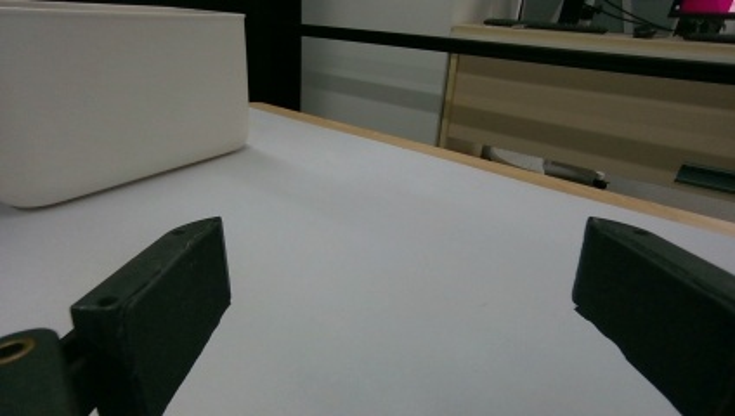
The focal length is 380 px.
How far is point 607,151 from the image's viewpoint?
4.145ft

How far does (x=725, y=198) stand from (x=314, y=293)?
4.721 ft

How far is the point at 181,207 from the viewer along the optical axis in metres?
0.326

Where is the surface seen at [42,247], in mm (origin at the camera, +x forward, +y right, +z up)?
(266, -231, -27)

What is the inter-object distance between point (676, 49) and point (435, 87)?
744mm

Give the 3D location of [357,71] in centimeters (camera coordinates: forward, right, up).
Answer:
(167.8, -3.6, 61.3)

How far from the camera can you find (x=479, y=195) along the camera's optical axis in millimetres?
378

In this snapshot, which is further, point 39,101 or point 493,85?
point 493,85

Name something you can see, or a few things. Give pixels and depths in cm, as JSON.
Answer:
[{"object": "bin", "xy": [111, 96], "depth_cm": 31.2}]

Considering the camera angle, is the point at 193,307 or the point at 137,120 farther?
the point at 137,120

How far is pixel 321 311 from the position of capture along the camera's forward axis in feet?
0.733

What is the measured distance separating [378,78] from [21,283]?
1.547 m

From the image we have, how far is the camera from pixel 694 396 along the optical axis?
67 mm

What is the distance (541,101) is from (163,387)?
1.478 m

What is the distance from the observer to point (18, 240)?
0.891 feet

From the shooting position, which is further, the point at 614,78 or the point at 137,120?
the point at 614,78

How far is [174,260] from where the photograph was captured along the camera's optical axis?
7.1 cm

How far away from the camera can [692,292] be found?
6.6cm
